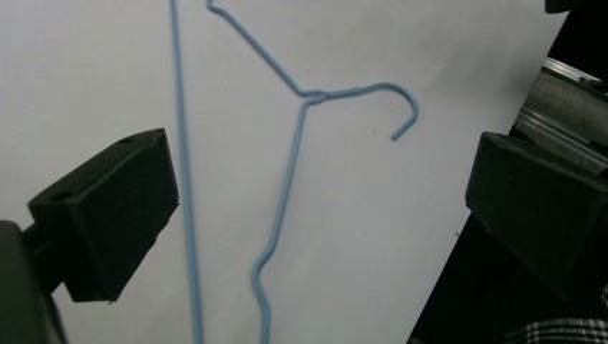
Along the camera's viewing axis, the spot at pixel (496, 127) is 27.6 cm out.
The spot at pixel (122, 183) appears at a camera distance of 6.9 cm.
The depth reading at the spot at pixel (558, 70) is 128.5 cm.
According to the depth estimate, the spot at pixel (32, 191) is 20.1 cm from the camera.
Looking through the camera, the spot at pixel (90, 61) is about 26.3 cm away.
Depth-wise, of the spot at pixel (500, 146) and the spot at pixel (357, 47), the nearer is the spot at pixel (500, 146).
